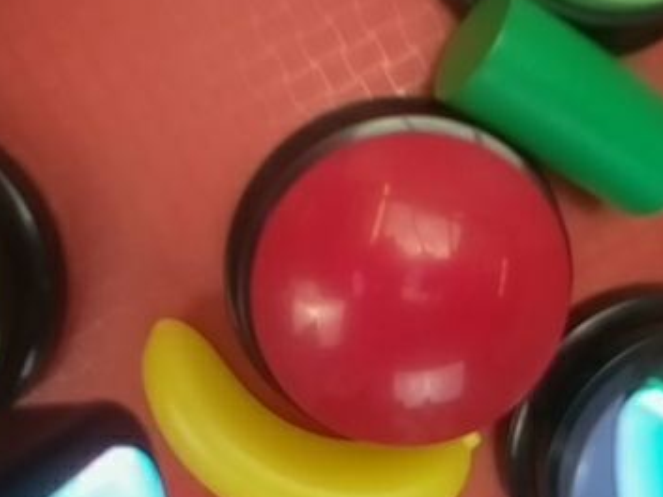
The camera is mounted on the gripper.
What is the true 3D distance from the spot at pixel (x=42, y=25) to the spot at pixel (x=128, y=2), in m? 0.021 m.
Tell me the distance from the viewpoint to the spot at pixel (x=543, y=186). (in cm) 13.5 cm.
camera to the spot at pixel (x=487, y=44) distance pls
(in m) 0.124 m.
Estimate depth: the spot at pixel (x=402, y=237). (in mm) 126 mm.
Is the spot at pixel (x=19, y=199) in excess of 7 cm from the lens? Yes.
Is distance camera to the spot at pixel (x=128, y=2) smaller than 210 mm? Yes.
